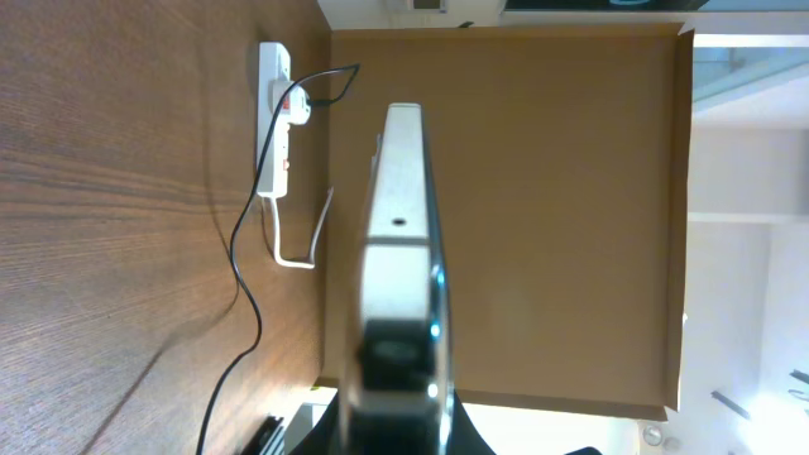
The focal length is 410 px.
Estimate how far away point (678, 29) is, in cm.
86.6
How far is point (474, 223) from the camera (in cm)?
91.3
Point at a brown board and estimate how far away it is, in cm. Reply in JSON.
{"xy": [554, 101], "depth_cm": 89.1}
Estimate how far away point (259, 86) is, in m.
0.550
